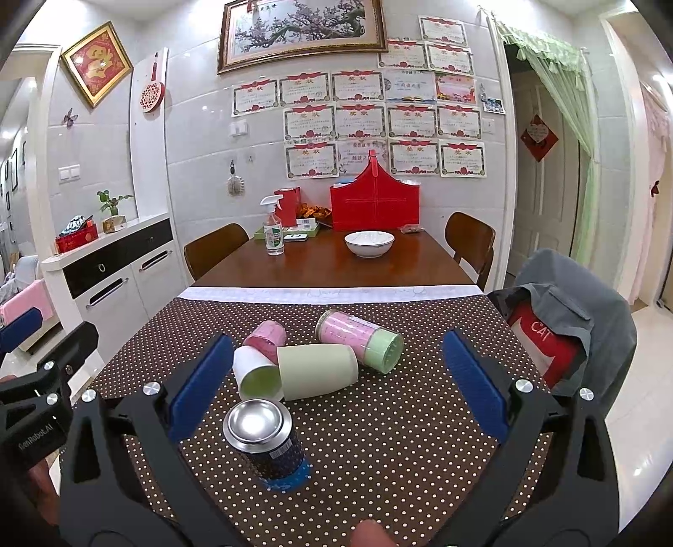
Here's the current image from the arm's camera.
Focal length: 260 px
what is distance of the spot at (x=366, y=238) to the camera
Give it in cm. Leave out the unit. 95.2
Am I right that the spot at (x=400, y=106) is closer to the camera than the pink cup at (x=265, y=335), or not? no
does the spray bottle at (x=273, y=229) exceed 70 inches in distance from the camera no
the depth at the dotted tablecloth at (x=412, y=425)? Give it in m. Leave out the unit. 0.283
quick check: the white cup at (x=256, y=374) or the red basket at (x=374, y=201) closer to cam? white cup
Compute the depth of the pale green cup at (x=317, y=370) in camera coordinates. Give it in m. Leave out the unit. 0.323
